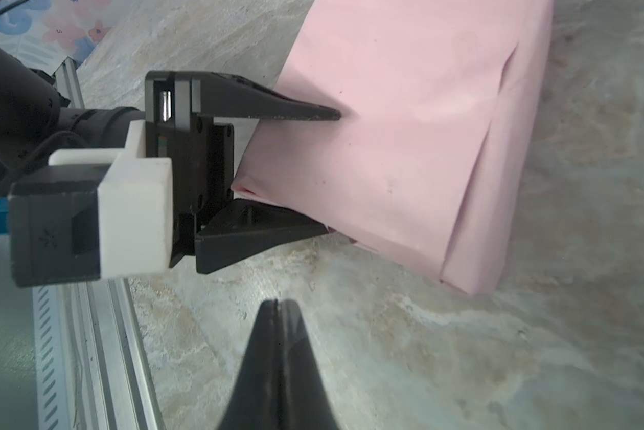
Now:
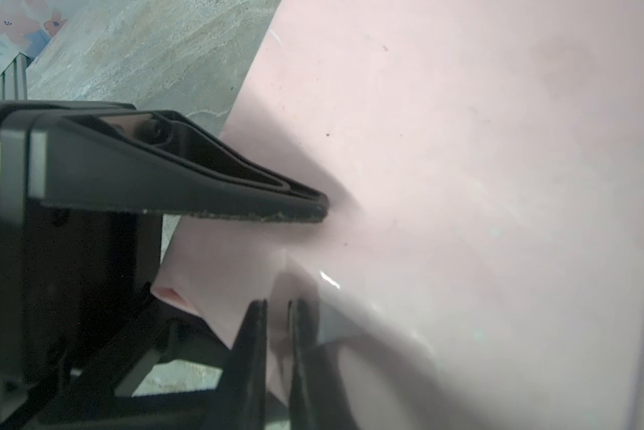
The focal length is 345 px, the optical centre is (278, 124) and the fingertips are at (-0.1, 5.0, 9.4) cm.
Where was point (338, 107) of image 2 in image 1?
[346, 75]
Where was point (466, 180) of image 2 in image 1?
[413, 107]
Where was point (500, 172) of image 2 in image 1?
[428, 99]
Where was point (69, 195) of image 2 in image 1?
[212, 110]
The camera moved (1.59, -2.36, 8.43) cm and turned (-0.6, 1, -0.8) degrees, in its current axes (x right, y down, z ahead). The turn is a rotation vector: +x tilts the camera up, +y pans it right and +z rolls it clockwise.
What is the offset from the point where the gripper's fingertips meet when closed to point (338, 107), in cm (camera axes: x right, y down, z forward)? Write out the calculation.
Match in image 1: (346, 75)
Lens distortion: small, but non-square pixels can throw off triangulation
Depth: about 12.0 cm
Right of the camera = (x - centre x) * depth / focal length = (338 - 278) * 12.0 / 345 = 2.1 cm
Down from the camera = (y - centre y) * depth / focal length = (107 - 124) * 12.0 / 345 = -0.6 cm
Offset = (right, down, depth) - fingertips = (2.1, -0.6, 12.0) - (-0.1, 5.0, 9.4) = (2.2, -5.6, 2.6) cm
Between the fingers? no
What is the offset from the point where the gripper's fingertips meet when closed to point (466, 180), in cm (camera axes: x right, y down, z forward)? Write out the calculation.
Match in image 1: (413, 107)
Lens distortion: small
Without the rotation = (413, 107) rotated by (0.6, -1, 0.8) degrees = (406, 105)
Disparity in y = 105 - 180 = -75 px
Pixels from centre = 105 - 124 = -19 px
Depth = (focal length * move down - pixels from centre * move ahead) / disparity = (345 * (-2.36) - (-19) * 8.43) / (-75) = (-814.2 - (-160.17)) / (-75) = -654.03 / (-75) = 8.7 cm
Right of the camera = (x - centre x) * depth / focal length = (466 - 278) * 8.7 / 345 = 4.7 cm
Down from the camera = (y - centre y) * depth / focal length = (180 - 124) * 8.7 / 345 = 1.4 cm
Offset = (right, down, depth) - fingertips = (4.7, 1.4, 8.7) - (-0.1, 5.0, 9.4) = (4.8, -3.6, -0.7) cm
Between the fingers? no
